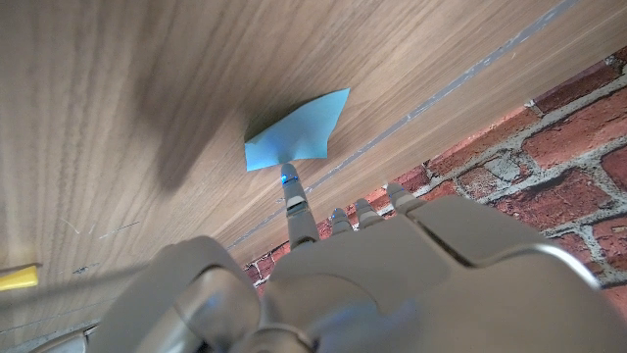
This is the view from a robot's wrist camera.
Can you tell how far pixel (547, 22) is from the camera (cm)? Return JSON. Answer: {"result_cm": 17.5}
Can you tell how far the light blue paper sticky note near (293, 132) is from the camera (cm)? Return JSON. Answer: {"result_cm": 16.5}
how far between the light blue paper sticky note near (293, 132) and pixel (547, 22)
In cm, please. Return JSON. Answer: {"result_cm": 22.0}
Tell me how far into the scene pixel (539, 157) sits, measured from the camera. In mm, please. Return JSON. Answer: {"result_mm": 339}
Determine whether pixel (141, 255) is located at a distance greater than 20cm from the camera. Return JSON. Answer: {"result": true}
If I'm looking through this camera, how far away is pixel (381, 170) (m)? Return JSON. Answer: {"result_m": 0.381}
